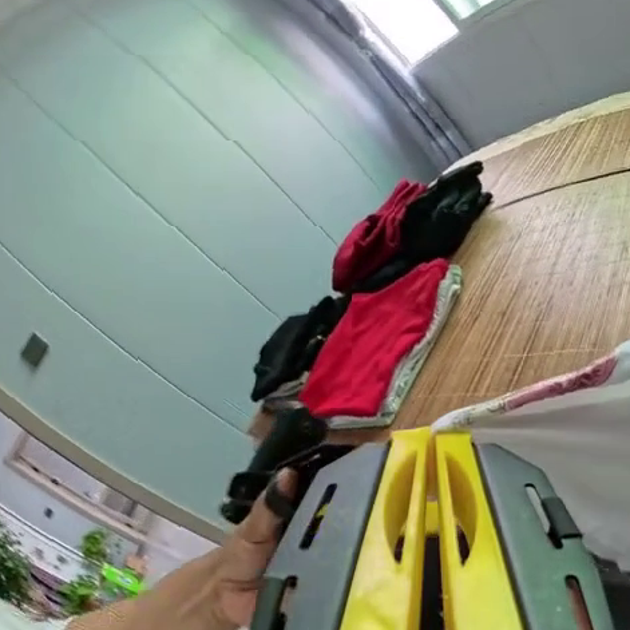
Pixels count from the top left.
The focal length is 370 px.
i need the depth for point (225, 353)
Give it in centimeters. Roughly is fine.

Close to 208 centimeters.

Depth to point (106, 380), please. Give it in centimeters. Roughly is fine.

176 centimeters.

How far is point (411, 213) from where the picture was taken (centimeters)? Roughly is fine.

The camera is 116 centimeters from point (411, 213).

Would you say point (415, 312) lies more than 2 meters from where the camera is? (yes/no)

no

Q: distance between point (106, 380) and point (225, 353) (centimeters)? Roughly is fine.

approx 63 centimeters

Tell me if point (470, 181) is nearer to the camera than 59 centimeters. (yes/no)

no

